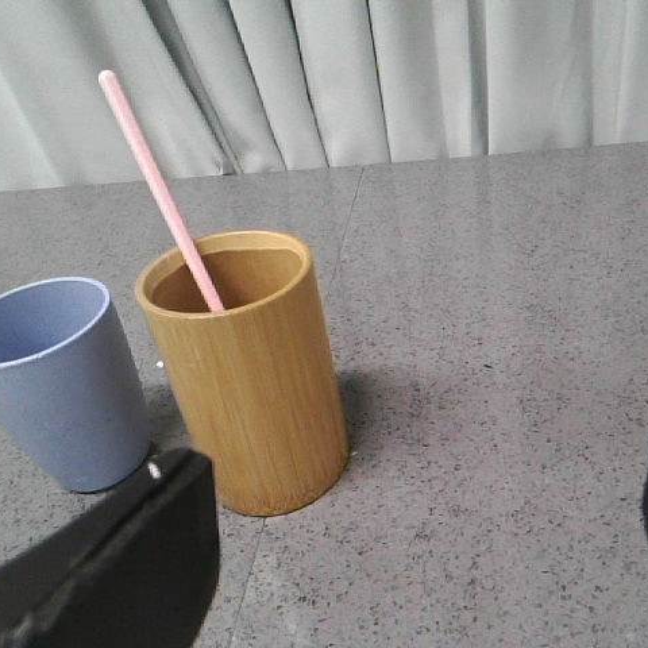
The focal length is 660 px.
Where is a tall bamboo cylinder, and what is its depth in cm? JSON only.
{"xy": [249, 371], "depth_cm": 30.1}
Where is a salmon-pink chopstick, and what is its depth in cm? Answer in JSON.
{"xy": [162, 192], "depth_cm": 32.8}
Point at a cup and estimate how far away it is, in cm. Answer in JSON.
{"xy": [61, 377], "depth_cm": 32.6}
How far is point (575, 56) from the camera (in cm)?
68.4
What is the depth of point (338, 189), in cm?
70.0
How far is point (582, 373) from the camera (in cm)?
42.5
